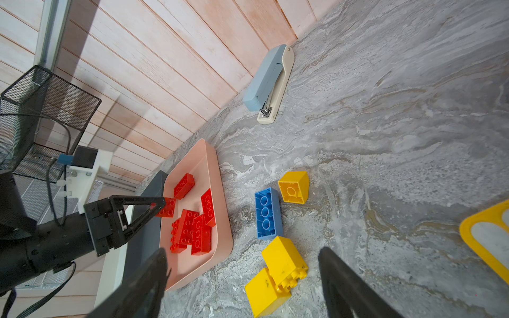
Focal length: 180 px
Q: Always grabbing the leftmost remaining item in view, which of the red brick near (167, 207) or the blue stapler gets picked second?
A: The blue stapler.
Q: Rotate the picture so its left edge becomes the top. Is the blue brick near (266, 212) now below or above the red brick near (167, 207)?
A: Below.
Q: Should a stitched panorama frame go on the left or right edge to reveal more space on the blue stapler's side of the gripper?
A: Right.
